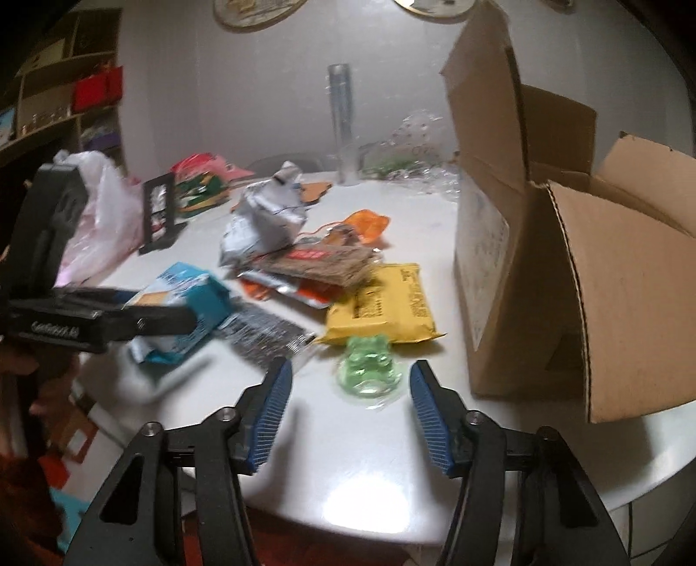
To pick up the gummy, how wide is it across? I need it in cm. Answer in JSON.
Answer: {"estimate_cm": 3.4}
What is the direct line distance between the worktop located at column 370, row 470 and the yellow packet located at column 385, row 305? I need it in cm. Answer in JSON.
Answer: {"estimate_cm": 10.4}
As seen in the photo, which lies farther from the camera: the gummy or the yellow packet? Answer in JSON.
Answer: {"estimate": "yellow packet"}
